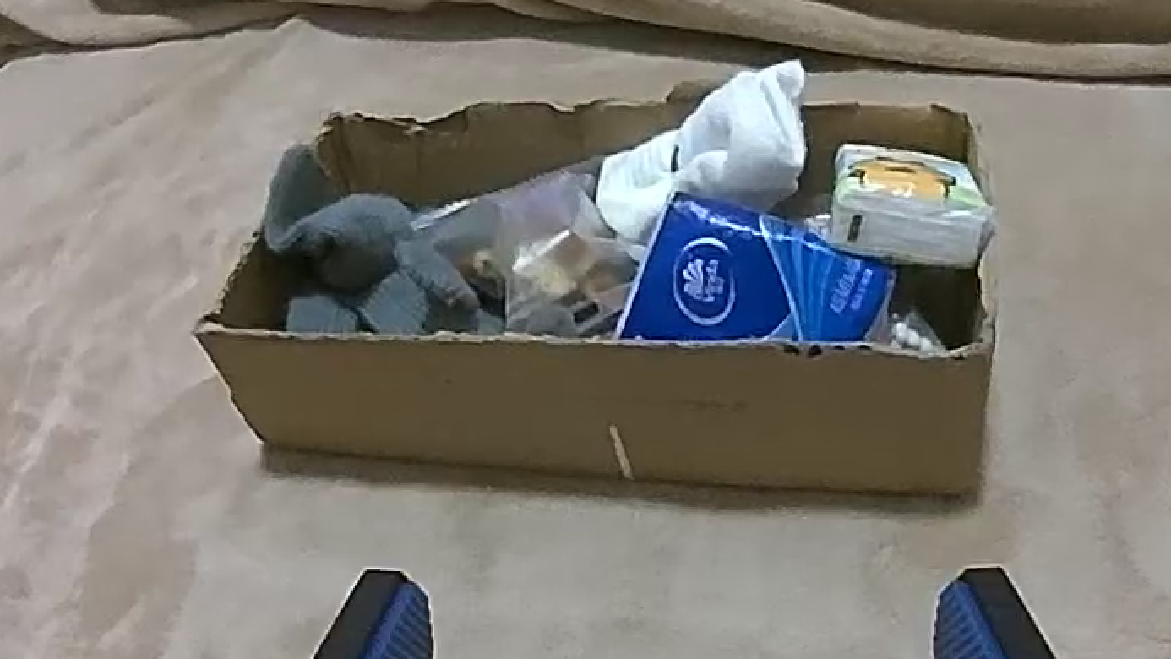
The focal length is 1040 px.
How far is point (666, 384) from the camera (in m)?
0.291
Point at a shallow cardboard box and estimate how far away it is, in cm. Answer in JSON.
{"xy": [740, 416], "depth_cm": 29.7}
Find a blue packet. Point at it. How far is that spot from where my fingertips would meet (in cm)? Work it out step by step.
Where the fingertips would meet: pixel (691, 602), depth ~ 12.9 cm
Blue packet: pixel (730, 271), depth ~ 31.0 cm
Forward = object depth - fingertip depth = 31.0 - 12.9 = 18.1 cm
Right of the fingertips ~ 1.3 cm
Down from the fingertips ~ -5.0 cm
Straight-line distance = sqrt(forward**2 + right**2 + down**2) = sqrt(18.1**2 + 1.3**2 + (-5.0)**2) = 18.8 cm
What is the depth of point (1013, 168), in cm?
43.4
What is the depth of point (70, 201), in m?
0.508
